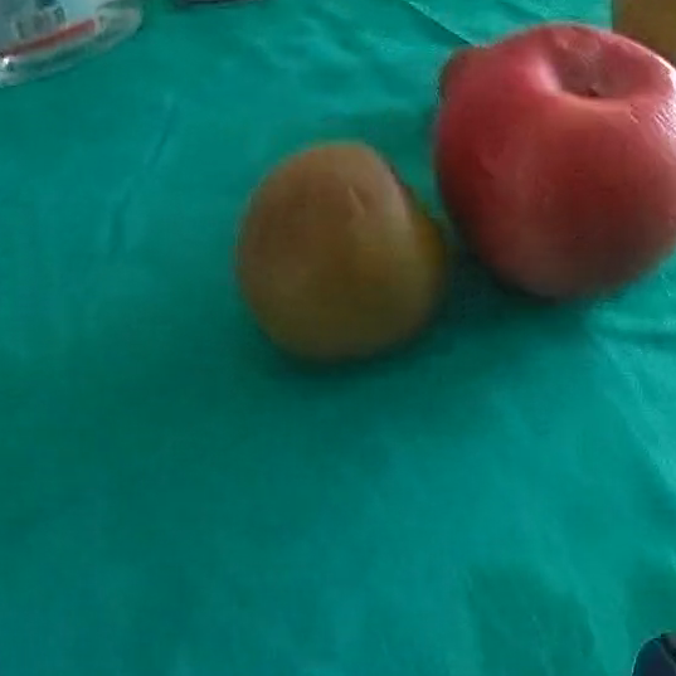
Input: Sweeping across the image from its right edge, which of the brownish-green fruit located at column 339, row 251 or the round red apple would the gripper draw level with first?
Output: the round red apple
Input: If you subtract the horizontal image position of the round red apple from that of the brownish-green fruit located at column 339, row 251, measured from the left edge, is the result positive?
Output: no
